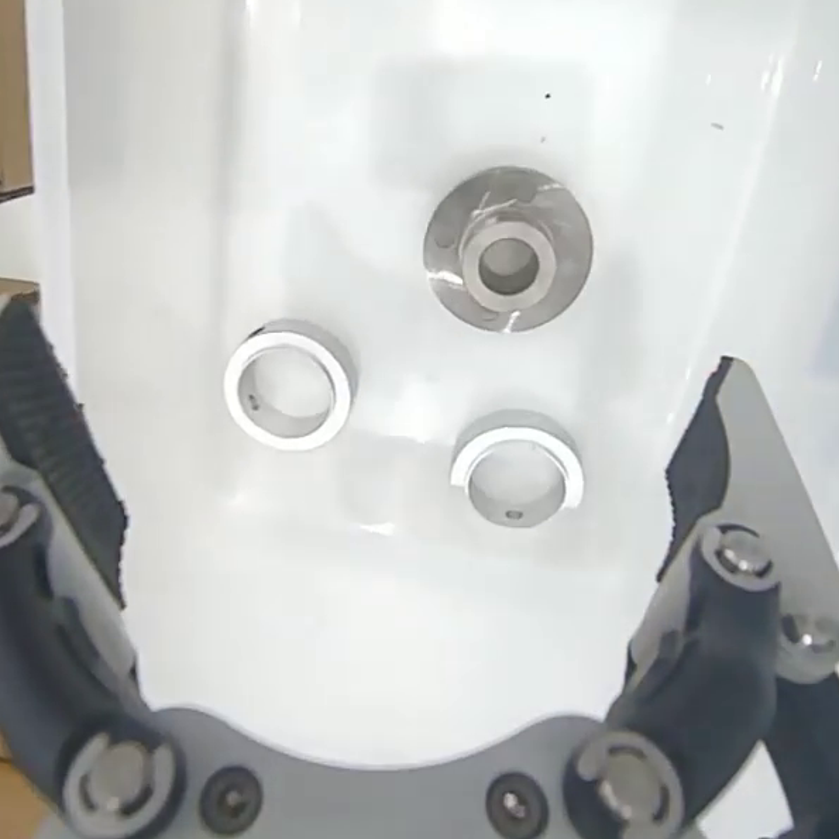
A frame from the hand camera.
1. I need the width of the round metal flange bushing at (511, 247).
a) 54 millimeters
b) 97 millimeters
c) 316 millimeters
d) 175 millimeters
a) 54 millimeters
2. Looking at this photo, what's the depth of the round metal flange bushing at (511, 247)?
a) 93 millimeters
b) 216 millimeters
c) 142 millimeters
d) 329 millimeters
b) 216 millimeters
